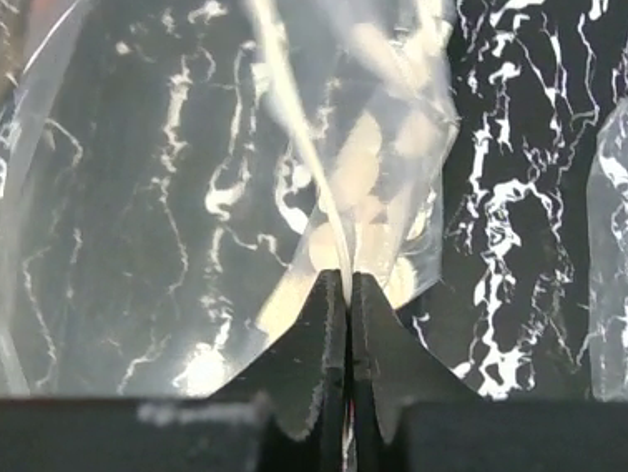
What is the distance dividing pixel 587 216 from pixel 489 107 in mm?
102

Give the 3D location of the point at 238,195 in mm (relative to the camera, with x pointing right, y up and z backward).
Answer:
(-43, 24, -379)

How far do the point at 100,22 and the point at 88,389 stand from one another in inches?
7.96

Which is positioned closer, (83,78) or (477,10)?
(83,78)

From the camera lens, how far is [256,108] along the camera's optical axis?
1.127 ft

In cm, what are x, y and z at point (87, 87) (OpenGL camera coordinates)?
(-12.2, 8.1, -35.6)

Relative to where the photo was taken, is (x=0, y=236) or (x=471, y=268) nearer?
(x=0, y=236)

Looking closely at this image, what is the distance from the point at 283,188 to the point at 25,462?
32.5cm

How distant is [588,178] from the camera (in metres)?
0.426

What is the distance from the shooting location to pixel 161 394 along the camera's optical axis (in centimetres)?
38.6

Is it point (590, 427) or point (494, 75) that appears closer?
point (590, 427)

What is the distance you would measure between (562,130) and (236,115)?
21.9cm

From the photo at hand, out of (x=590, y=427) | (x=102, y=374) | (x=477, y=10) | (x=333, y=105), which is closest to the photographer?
(x=590, y=427)

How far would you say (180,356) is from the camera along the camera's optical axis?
1.266 feet

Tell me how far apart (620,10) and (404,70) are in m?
0.187

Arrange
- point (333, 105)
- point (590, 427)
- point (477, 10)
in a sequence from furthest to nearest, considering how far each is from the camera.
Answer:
point (477, 10) > point (333, 105) > point (590, 427)

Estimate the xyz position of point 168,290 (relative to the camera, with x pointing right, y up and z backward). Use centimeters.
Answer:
(-8.3, -3.1, -38.1)

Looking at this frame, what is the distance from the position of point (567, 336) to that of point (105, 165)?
1.024 feet

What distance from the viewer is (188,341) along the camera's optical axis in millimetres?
386

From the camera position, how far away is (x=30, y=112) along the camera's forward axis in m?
0.352

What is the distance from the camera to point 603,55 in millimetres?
422

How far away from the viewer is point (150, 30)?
347mm

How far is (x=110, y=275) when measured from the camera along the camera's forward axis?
1.231ft
